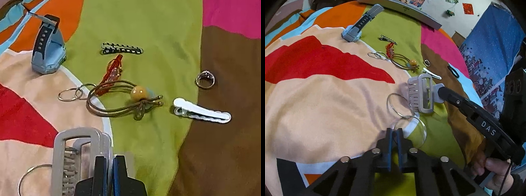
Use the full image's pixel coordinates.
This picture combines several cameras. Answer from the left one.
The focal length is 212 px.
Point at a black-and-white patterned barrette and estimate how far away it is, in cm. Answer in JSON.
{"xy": [121, 49], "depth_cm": 27.9}
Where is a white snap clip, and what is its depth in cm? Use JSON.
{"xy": [201, 112], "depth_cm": 17.1}
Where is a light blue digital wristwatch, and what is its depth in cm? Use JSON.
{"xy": [47, 53], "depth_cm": 27.1}
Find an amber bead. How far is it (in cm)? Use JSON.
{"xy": [139, 92], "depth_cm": 20.2}
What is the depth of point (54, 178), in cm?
13.1
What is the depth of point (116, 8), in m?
0.319
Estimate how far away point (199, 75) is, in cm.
20.8
